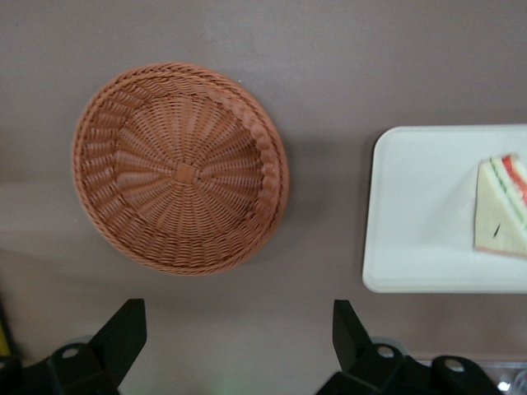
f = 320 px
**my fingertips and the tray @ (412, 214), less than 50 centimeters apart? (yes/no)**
yes

